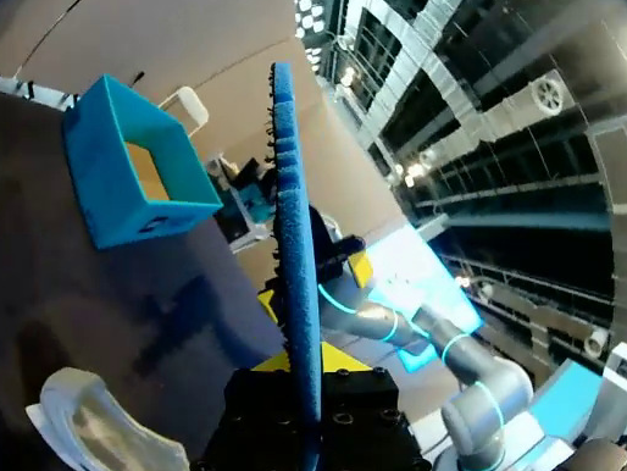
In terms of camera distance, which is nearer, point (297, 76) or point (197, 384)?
point (197, 384)

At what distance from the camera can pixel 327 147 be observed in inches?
97.05

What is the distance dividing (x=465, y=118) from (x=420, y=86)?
4.865 feet

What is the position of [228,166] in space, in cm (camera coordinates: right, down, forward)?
(-71.5, -58.7, 205.1)

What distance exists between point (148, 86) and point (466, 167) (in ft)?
20.237

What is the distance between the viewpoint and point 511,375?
319 mm

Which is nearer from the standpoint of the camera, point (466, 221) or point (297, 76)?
point (297, 76)

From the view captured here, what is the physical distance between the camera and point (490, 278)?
5.736m

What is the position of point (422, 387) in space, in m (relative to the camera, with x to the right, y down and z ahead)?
(1.117, 1.532, 2.125)

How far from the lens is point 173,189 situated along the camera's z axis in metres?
0.663

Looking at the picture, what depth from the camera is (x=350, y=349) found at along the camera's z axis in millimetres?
2174

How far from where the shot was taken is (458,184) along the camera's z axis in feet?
19.022

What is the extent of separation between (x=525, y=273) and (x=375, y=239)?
4.825 metres

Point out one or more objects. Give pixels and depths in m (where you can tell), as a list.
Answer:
- insole [293, 240]: 0.069 m
- shoe [109, 436]

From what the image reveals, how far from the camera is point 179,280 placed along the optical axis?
1.742 feet

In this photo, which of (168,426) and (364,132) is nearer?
(168,426)

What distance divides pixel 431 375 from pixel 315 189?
2.186m

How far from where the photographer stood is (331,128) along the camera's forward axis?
250.2 centimetres
